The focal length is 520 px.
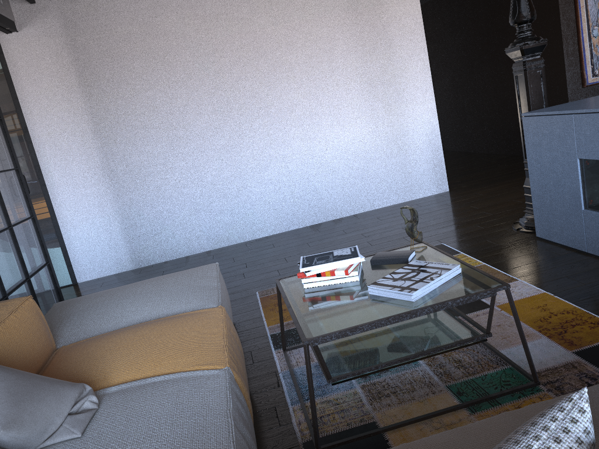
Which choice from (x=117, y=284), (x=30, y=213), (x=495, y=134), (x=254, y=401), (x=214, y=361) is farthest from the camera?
(x=495, y=134)

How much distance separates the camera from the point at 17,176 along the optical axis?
389 centimetres

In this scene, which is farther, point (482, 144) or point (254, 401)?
point (482, 144)

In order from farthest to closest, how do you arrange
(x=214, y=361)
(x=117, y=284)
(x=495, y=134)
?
(x=495, y=134) → (x=117, y=284) → (x=214, y=361)

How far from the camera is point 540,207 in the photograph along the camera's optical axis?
336 cm

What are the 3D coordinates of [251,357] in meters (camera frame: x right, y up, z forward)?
(-0.25, -0.66, 2.65)

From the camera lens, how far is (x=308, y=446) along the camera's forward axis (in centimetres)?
183

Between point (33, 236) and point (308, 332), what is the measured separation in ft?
9.62

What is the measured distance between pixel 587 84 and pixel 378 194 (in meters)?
2.56

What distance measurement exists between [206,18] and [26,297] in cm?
348

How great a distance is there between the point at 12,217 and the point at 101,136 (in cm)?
153

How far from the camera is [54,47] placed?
4713 millimetres

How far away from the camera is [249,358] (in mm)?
2650

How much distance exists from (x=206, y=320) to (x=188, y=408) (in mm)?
735

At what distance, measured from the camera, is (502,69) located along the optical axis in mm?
6711

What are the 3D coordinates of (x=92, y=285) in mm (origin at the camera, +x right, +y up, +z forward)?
(-1950, -545, 4891)

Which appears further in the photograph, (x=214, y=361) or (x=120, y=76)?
(x=120, y=76)

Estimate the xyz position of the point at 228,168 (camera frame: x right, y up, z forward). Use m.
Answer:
(-0.71, 0.60, 5.16)

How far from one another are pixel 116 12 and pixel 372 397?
14.0 ft

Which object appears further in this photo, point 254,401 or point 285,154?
point 285,154

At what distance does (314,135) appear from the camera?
525 cm

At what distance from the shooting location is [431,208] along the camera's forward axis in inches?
196

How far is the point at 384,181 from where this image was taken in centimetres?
546
